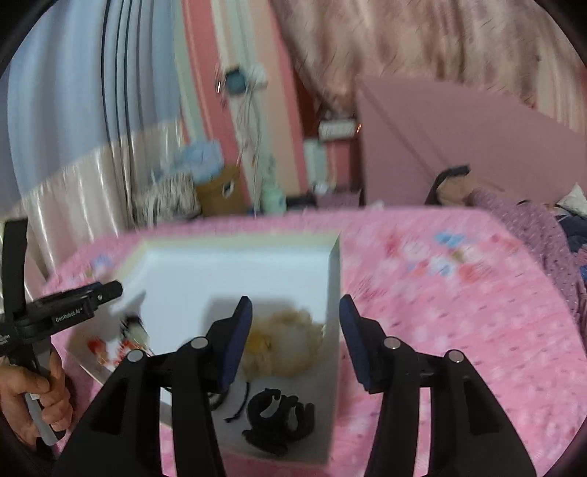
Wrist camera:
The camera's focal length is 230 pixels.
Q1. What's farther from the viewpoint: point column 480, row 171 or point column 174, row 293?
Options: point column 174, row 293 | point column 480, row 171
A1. point column 480, row 171

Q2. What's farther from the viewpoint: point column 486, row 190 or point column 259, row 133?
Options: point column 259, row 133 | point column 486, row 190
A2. point column 259, row 133

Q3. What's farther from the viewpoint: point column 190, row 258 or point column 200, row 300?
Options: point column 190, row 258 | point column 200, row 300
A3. point column 190, row 258

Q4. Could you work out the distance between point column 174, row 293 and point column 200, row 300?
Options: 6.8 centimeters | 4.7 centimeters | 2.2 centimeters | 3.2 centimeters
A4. 4.7 centimeters

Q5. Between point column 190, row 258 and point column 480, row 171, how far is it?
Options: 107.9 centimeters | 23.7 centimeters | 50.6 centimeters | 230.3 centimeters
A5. 107.9 centimeters

